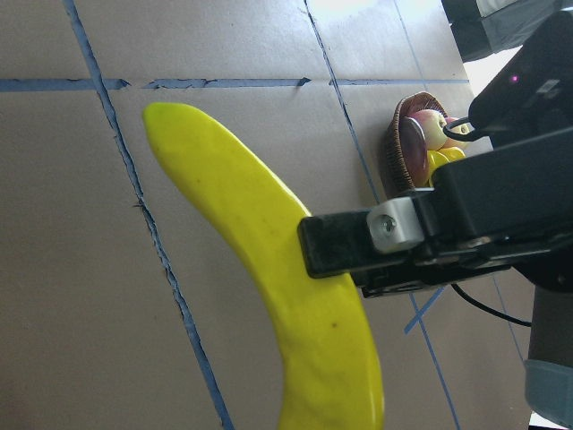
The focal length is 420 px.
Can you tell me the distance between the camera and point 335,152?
0.603 m

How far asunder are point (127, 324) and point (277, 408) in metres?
0.177

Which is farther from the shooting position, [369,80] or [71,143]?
[369,80]

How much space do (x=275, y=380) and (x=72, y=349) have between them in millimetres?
199

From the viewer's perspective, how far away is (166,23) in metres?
0.429

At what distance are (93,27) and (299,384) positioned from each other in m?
0.359

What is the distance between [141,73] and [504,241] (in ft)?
1.158

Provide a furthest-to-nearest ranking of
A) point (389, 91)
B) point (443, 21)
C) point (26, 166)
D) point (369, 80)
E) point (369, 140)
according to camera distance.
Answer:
point (443, 21) → point (389, 91) → point (369, 80) → point (369, 140) → point (26, 166)

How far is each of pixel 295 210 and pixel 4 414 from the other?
0.236m

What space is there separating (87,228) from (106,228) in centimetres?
1.4

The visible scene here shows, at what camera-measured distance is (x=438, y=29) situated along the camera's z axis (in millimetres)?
1149

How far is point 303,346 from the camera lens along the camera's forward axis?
0.493 feet

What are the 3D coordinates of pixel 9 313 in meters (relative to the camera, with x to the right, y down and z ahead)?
(-0.180, 0.063, 0.268)

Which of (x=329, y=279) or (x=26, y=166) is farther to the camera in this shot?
(x=26, y=166)

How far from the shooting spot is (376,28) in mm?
830

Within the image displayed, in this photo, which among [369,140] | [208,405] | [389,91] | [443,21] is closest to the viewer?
[208,405]

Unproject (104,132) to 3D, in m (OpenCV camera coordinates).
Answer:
(-0.153, -0.071, 0.349)

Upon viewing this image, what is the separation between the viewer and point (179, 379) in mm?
342

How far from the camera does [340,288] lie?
0.504 feet

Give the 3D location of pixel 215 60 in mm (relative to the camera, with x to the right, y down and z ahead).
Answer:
(-80, -176, 468)

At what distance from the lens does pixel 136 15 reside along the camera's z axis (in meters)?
0.403

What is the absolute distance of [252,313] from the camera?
1.357 ft

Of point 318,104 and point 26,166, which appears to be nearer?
point 26,166
